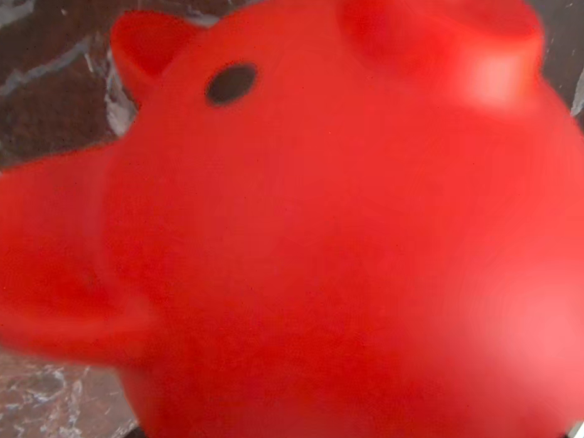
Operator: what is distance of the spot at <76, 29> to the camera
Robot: 12.1 cm
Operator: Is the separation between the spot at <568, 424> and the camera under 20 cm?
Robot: Yes
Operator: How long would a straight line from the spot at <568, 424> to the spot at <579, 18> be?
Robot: 19.8 cm
